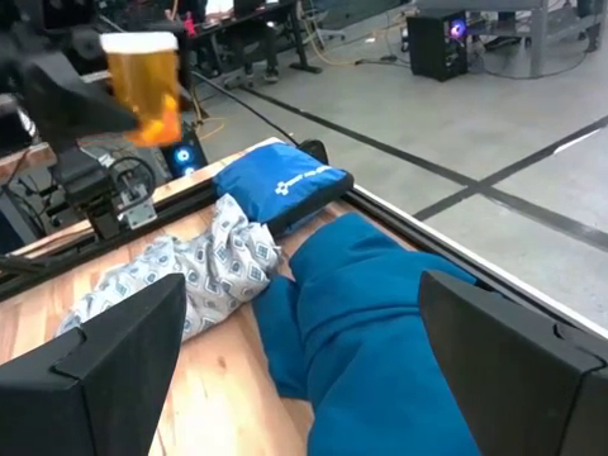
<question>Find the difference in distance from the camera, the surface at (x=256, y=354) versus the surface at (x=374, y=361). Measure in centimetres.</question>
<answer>13.5 centimetres</answer>
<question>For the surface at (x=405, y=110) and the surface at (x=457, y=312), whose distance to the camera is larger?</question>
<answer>the surface at (x=405, y=110)</answer>
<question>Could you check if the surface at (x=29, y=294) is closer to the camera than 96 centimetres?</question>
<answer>yes</answer>
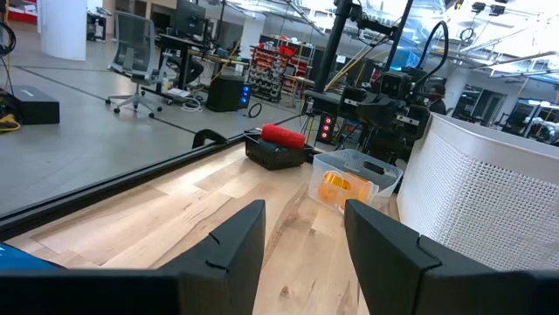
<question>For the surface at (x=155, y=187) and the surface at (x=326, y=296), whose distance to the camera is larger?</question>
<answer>the surface at (x=155, y=187)</answer>
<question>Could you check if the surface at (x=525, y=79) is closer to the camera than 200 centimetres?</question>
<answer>no</answer>
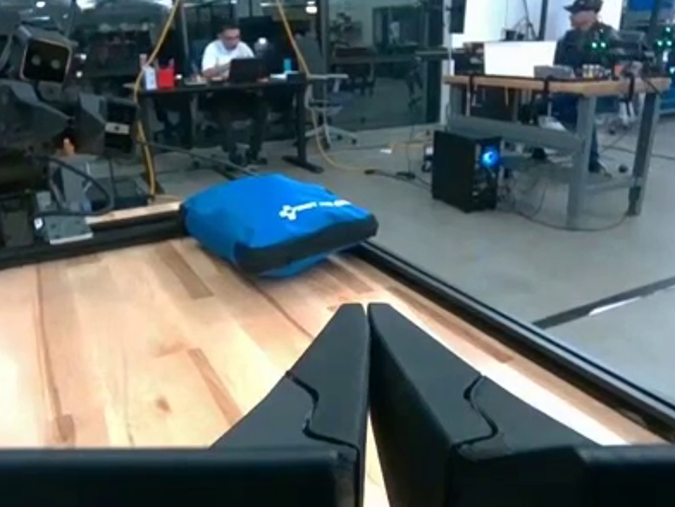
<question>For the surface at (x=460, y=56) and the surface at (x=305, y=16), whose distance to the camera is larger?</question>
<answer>the surface at (x=305, y=16)</answer>
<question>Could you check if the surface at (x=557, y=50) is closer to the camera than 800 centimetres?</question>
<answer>yes</answer>
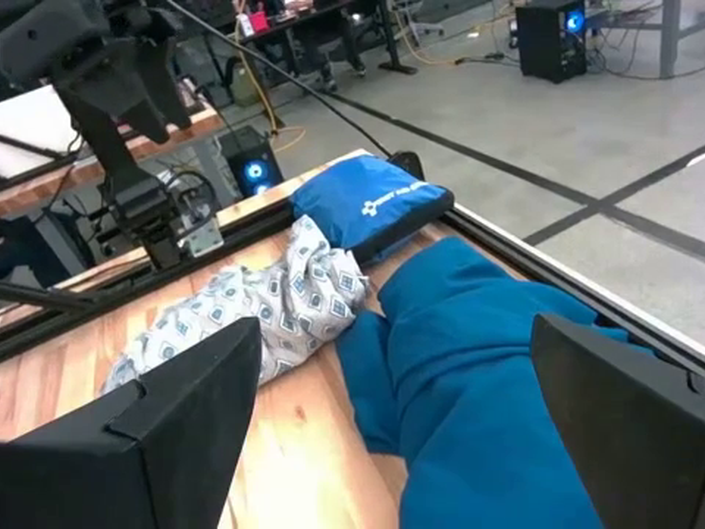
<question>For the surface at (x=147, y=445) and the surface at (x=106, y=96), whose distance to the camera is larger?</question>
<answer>the surface at (x=106, y=96)</answer>
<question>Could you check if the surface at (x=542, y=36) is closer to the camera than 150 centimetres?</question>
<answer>no</answer>
